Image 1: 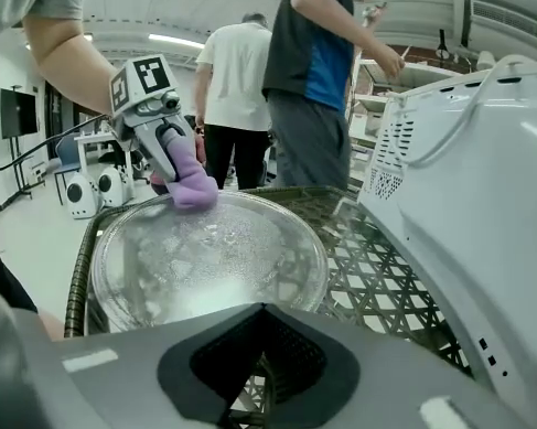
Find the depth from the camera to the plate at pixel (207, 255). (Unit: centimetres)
about 17.5 centimeters
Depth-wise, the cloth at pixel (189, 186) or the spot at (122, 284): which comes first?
the spot at (122, 284)
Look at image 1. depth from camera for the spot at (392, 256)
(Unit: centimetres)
about 24.3 centimeters
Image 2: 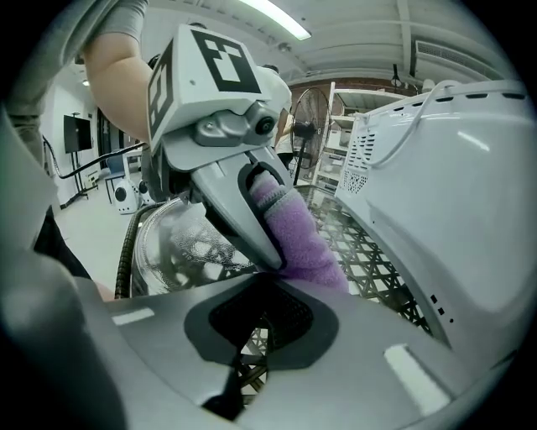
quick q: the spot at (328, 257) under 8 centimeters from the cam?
nope
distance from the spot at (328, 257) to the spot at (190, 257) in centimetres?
about 15.6 centimeters
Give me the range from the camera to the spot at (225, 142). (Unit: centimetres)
about 9.7 centimeters
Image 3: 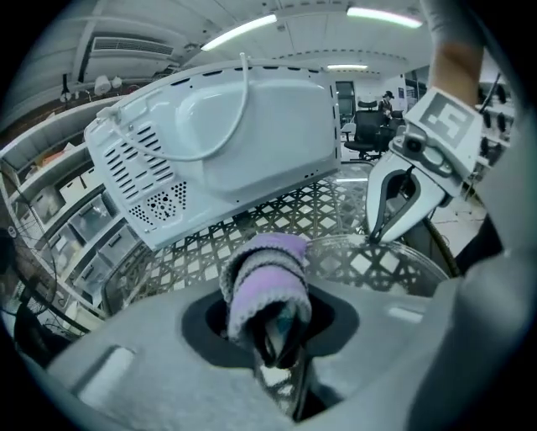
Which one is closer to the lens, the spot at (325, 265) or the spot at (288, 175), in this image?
the spot at (325, 265)
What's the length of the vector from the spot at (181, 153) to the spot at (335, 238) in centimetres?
about 24.4 centimeters
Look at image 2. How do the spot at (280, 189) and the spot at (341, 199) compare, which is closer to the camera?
the spot at (280, 189)
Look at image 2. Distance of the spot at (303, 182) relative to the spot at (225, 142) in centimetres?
about 202.4 centimeters
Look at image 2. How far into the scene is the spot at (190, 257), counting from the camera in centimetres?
about 13.8 centimeters
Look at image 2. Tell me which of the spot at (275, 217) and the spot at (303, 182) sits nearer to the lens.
the spot at (275, 217)
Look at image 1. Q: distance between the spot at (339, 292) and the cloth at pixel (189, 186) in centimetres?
about 24.0 centimeters
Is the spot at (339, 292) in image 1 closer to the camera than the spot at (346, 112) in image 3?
yep
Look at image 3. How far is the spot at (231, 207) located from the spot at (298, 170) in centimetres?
about 14.5 centimeters
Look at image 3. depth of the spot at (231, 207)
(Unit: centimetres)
about 22.1 centimeters
